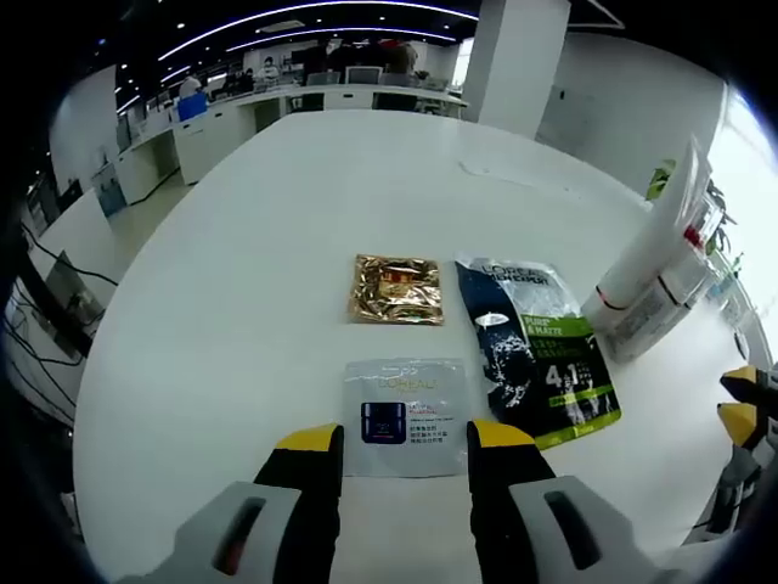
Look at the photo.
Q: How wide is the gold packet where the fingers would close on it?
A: around 63 mm
